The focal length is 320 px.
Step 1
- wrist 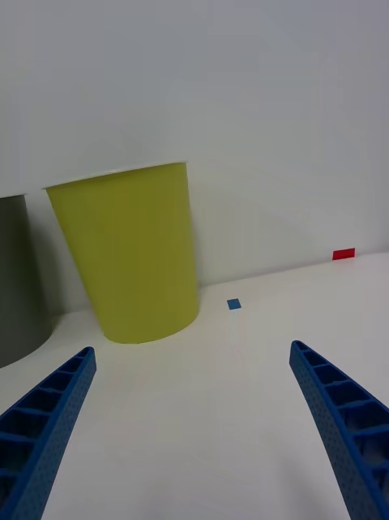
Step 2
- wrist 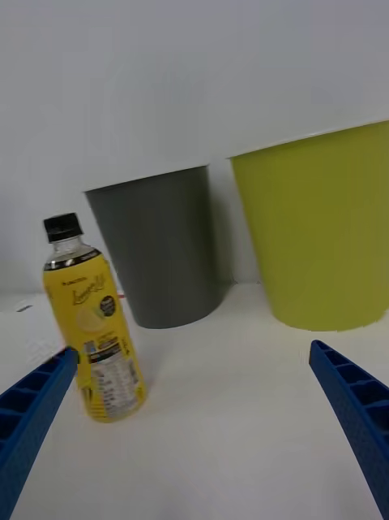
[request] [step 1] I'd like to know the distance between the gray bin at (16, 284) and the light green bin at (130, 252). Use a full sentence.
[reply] Going straight from the gray bin at (16, 284) to the light green bin at (130, 252) covers 18.2 cm.
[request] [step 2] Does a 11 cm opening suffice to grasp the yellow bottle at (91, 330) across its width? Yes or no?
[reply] yes
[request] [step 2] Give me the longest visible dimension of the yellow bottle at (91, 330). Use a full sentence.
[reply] The overall length of the yellow bottle at (91, 330) works out to 20.6 cm.
